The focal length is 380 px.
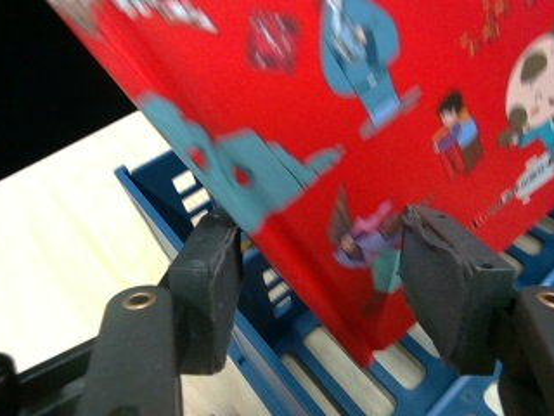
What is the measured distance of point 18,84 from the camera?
2.824ft

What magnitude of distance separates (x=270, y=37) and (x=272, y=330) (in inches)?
6.64

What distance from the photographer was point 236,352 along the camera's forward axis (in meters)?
0.211

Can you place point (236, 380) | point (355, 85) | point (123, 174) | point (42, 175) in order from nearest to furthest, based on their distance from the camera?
point (355, 85), point (123, 174), point (236, 380), point (42, 175)

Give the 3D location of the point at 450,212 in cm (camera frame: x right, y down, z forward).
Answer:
(5.0, 0.1, 10.5)

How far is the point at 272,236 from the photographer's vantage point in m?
0.093

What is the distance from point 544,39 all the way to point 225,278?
10.5 centimetres

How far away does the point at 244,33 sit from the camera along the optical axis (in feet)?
0.263

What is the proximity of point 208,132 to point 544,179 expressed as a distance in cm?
12.8

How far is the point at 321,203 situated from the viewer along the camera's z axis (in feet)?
0.324

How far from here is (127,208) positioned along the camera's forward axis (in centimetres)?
30.3

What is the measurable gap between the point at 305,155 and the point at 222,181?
2.2 cm

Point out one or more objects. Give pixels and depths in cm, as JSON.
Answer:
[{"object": "cover", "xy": [407, 111], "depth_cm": 10.3}]

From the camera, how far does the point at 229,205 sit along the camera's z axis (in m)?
0.078

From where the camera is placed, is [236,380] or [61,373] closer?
[61,373]

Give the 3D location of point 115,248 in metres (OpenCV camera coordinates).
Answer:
(-0.118, 0.030, 0.278)

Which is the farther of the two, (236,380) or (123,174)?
(236,380)

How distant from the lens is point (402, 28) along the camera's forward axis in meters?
0.095
